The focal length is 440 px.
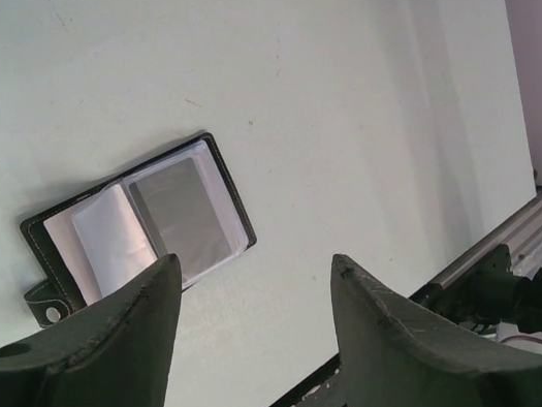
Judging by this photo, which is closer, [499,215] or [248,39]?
[248,39]

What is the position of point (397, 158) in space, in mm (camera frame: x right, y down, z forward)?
(147, -52, 520)

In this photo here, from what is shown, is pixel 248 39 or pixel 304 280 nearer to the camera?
pixel 248 39

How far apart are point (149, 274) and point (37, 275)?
208 mm

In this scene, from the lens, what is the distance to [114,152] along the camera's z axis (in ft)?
1.049

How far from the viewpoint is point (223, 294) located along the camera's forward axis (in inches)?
14.78

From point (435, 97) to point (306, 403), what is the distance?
1.299ft

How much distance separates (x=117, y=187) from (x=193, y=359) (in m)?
0.153

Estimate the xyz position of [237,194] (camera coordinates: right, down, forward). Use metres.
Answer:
(-0.029, -0.007, 0.378)

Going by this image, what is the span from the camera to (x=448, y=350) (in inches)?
2.75

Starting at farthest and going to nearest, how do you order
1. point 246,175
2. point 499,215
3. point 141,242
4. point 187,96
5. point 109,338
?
point 499,215
point 246,175
point 187,96
point 141,242
point 109,338

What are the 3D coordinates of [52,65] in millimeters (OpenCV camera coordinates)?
(-148, -93, 295)

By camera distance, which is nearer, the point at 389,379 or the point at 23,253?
the point at 389,379

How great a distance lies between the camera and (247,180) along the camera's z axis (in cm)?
39.1

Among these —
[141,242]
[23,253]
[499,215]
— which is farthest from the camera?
[499,215]

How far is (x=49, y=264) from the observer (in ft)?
0.932

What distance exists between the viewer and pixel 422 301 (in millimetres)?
544

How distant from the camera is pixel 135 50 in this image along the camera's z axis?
330mm

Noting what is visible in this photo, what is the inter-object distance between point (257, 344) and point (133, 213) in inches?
6.60

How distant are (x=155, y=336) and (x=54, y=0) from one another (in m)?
0.279

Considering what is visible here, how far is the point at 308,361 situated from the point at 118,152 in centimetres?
26.7

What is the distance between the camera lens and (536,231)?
0.736 meters

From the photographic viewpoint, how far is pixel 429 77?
22.07 inches
